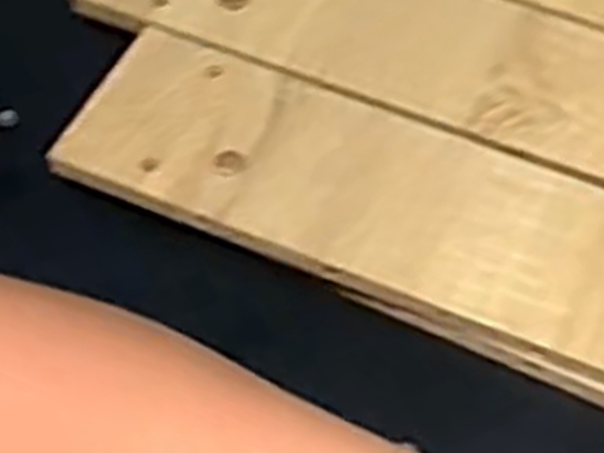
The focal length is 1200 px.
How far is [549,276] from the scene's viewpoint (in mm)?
522

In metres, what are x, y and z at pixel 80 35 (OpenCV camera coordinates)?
(-0.111, -0.097, 0.622)

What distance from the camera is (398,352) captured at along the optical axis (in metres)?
0.540

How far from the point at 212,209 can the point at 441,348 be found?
0.120m

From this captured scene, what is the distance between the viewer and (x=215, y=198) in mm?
547

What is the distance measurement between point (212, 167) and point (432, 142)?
0.338 feet

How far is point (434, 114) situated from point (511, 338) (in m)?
0.122

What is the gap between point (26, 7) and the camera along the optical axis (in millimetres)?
641

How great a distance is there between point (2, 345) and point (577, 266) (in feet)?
0.909

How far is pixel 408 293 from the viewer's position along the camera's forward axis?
52.3cm

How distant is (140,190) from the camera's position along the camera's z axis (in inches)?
21.96

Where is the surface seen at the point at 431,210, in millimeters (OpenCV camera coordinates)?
(58, -7, 541)

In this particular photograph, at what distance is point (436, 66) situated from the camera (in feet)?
1.921

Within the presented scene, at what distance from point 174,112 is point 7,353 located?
254mm

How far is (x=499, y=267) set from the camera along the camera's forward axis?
52.3 cm

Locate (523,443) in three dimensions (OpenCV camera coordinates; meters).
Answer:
(0.099, 0.097, 0.531)

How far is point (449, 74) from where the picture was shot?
583 millimetres

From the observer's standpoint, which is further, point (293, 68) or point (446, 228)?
point (293, 68)

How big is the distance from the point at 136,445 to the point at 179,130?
26.1cm
